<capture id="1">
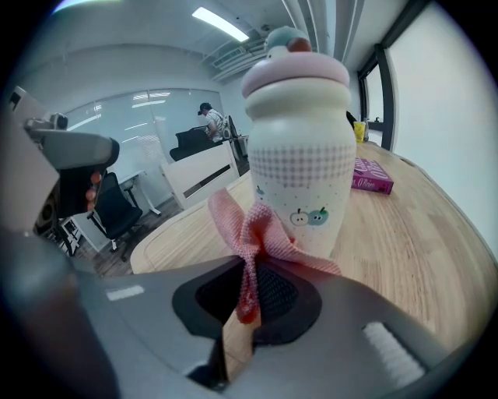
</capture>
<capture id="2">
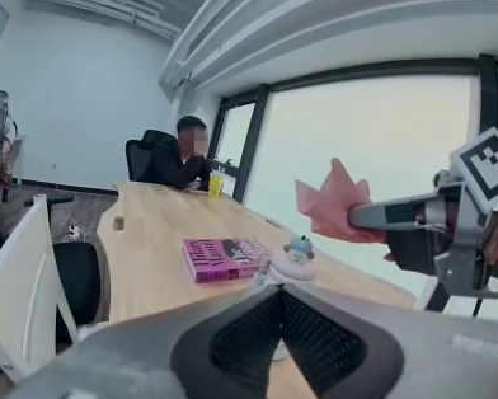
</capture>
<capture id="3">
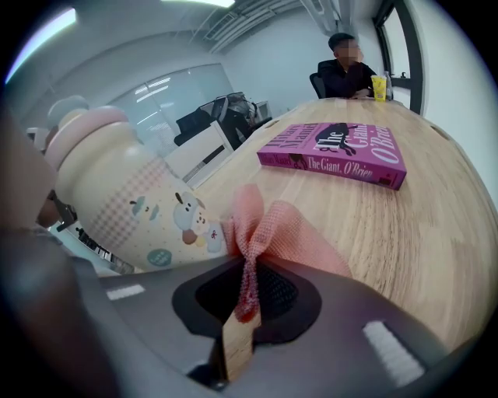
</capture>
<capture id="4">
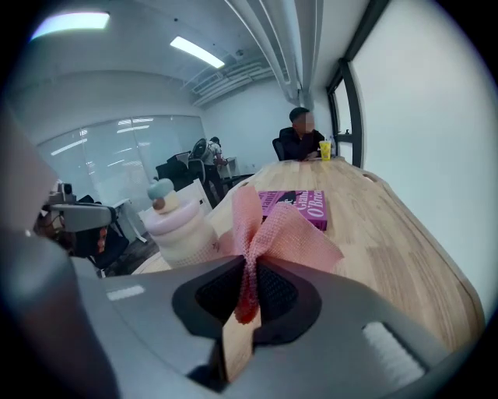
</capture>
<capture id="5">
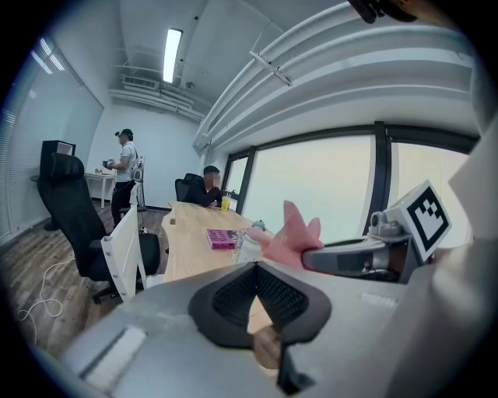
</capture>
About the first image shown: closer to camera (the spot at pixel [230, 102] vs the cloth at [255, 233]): the cloth at [255, 233]
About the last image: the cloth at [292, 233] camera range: 15.4 centimeters
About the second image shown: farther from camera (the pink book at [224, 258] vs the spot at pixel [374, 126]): the spot at pixel [374, 126]
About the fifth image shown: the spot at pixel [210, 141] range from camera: 275.2 centimeters
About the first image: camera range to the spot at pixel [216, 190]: 49.6 centimeters
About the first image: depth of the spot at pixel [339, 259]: 10.7 centimeters
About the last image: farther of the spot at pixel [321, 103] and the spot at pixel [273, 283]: the spot at pixel [321, 103]
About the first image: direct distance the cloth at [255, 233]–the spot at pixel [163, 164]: 34.3 centimeters
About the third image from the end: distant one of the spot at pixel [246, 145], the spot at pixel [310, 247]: the spot at pixel [246, 145]
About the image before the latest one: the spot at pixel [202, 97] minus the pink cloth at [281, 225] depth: 256.9 centimeters
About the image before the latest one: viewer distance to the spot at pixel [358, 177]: 44.4 centimeters
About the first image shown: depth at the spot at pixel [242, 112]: 311.6 centimeters
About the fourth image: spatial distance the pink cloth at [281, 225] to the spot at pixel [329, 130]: 227.7 centimeters
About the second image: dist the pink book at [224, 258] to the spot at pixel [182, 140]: 99.0 centimeters
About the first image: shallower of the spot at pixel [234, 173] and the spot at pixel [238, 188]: the spot at pixel [238, 188]
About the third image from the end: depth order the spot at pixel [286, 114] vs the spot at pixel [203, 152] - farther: the spot at pixel [286, 114]
